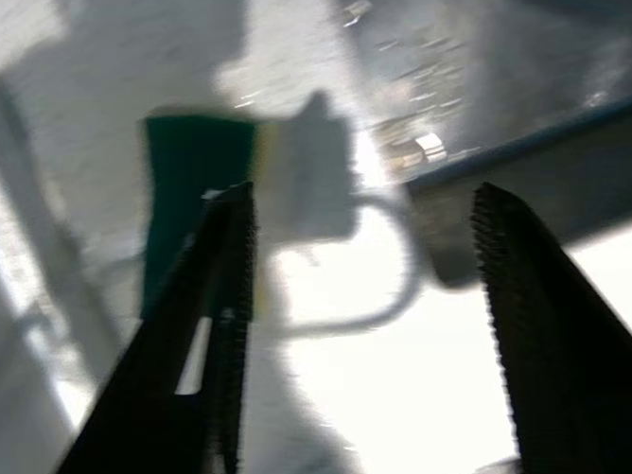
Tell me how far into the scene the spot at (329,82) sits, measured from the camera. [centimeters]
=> The spot at (329,82) sits about 31 cm away.
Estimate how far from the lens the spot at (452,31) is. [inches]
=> About 20 in from the camera.
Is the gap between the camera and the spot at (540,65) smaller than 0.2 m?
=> Nope.
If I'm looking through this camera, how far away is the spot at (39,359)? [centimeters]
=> That's 28 cm.
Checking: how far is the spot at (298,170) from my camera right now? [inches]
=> It's 12 in away.
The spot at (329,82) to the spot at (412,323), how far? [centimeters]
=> About 13 cm apart.
